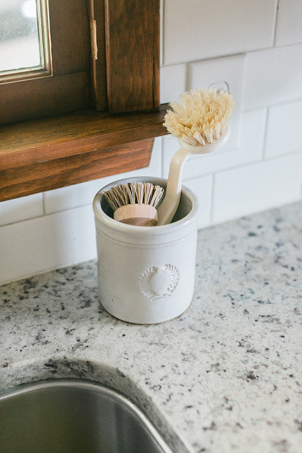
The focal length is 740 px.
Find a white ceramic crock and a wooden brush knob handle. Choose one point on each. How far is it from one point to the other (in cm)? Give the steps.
White ceramic crock: at (146, 260), depth ≈ 82.7 cm
Wooden brush knob handle: at (136, 215), depth ≈ 84.5 cm
Gap in the image plane ≈ 5.2 cm
Depth gap = 84.5 - 82.7 = 1.8 cm
Total distance = √(gap in the image plane² + depth gap²) = √(5.2² + 1.8²) = 5.5 cm
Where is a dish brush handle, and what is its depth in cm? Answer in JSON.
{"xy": [173, 187], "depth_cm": 87.8}
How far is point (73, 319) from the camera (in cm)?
89.1
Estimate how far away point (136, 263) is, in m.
0.829
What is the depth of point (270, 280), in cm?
96.0
